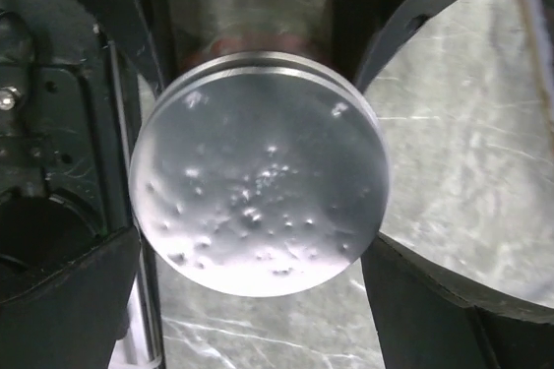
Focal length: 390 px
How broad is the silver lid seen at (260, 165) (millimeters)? 79
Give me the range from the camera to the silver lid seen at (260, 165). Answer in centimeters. 12
